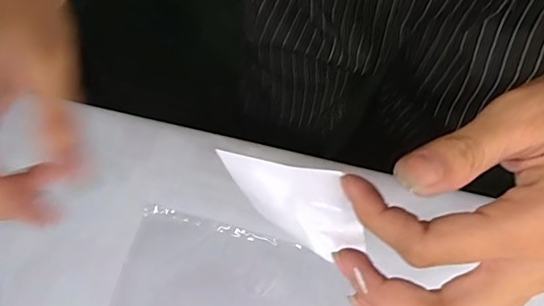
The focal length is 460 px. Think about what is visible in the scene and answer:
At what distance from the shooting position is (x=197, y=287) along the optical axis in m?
0.361

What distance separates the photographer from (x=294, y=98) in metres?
0.552

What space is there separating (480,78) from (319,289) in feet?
0.806

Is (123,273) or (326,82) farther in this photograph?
(326,82)

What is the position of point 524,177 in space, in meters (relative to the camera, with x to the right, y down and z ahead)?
(0.086, 0.010, 0.176)

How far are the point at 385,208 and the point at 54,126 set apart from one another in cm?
13.8

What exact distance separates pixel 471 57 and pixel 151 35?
1.016ft

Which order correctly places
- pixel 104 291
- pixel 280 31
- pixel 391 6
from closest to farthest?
pixel 104 291 → pixel 391 6 → pixel 280 31

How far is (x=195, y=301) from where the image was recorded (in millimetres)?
356

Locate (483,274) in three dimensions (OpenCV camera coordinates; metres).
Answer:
(0.074, 0.044, 0.177)

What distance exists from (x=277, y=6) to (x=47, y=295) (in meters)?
0.347

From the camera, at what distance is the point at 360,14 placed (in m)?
0.457

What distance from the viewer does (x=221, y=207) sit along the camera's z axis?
386mm

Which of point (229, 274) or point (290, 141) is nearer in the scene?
point (229, 274)

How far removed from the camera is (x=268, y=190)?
236 mm

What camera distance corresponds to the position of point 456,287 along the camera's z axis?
178 millimetres

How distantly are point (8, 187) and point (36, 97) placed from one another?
39 mm

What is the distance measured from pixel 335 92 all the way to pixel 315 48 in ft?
0.277

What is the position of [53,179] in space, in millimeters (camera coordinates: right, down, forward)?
(-93, 11, 184)

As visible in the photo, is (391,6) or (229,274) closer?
(229,274)

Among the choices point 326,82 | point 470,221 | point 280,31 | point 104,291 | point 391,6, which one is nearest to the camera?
point 470,221

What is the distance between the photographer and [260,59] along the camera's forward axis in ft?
1.698

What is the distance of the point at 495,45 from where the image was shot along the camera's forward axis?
0.446 metres
